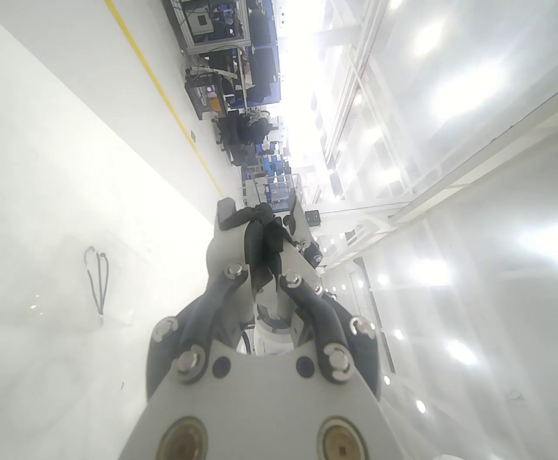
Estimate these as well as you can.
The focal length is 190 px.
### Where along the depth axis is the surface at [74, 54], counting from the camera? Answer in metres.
1.012 metres.

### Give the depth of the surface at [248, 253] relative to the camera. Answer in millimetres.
110 millimetres.

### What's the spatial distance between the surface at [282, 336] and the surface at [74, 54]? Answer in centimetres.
165.2 centimetres.

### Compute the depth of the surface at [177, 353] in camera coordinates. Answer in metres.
0.061 metres.

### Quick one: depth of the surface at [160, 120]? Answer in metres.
1.753 metres.

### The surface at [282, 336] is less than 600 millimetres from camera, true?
Yes.

